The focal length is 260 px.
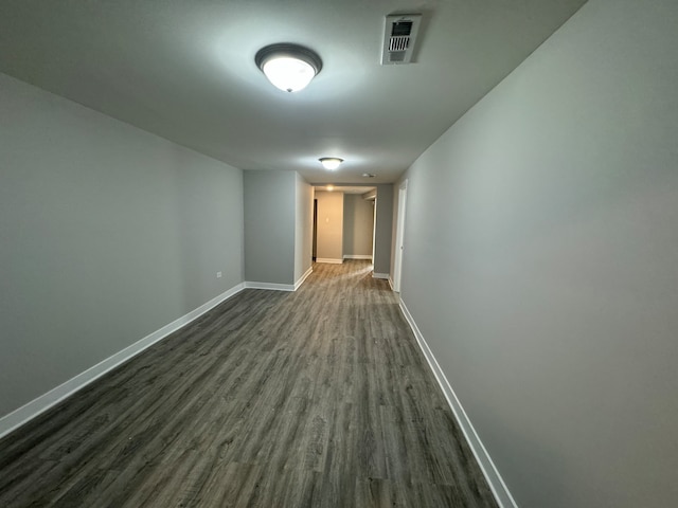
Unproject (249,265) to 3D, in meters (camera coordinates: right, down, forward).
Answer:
(-1.89, 0.23, 5.40)

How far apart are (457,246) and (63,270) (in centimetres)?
324

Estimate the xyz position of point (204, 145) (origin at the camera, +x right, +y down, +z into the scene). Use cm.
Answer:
(-171, -139, 326)

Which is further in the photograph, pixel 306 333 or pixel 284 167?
pixel 284 167

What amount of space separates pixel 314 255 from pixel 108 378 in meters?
6.30

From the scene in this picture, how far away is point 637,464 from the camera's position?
2.50 feet

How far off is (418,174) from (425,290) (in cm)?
165

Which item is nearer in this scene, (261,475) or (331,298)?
(261,475)

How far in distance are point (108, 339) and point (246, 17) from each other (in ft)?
9.64

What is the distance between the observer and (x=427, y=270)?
3039mm

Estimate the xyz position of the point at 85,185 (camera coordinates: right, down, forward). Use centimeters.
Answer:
(-217, -58, 219)

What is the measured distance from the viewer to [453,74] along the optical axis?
150 cm

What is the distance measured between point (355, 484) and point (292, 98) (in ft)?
8.28

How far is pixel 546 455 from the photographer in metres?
1.11

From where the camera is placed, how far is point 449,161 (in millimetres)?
2406

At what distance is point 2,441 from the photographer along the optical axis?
168cm

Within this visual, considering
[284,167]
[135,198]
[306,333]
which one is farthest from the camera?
[284,167]

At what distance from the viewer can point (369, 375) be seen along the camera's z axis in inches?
101

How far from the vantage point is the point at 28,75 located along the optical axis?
1666 mm

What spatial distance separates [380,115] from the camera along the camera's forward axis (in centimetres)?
212

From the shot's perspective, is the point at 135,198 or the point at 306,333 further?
the point at 306,333

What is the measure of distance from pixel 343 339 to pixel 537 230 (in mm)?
2607

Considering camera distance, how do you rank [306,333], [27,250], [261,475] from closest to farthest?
[261,475]
[27,250]
[306,333]
